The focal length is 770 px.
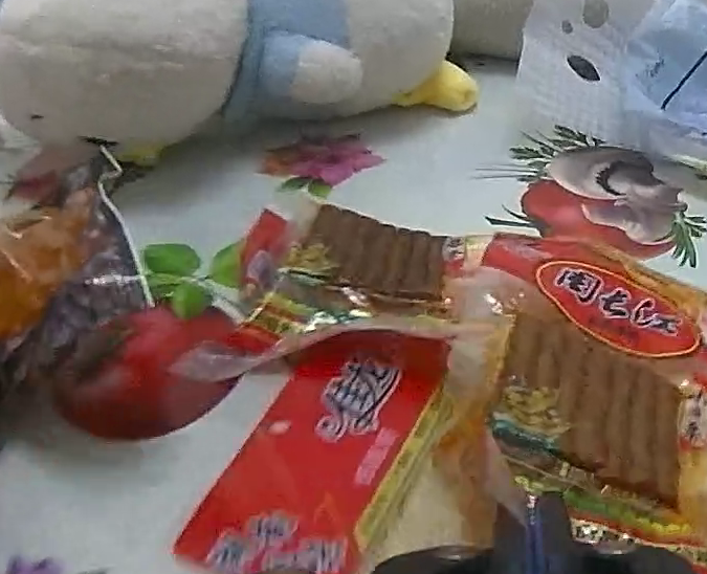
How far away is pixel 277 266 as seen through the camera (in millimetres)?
272

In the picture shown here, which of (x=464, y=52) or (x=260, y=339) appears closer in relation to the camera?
(x=260, y=339)

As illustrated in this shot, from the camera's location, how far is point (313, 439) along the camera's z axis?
22.4 cm

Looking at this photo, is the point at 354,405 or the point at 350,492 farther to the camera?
the point at 354,405

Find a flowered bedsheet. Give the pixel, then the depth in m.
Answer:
[426, 174], 0.349 m

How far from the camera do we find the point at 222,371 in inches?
9.92

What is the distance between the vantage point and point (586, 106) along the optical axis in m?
0.359

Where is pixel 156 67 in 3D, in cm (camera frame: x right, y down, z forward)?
(-8.7, -9.3, 31.7)

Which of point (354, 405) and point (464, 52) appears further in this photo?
point (464, 52)

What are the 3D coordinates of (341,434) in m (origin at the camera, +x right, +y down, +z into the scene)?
(-0.004, 0.042, 0.224)

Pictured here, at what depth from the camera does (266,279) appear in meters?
0.270

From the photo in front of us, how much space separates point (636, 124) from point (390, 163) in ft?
0.381

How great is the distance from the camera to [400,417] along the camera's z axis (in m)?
0.228

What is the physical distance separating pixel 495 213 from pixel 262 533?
0.576 ft

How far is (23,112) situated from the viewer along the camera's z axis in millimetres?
336

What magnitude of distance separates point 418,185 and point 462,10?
137mm

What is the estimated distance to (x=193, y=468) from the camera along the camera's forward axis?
0.219 metres

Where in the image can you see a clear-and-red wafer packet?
(594,396)

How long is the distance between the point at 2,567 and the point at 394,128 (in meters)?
0.278
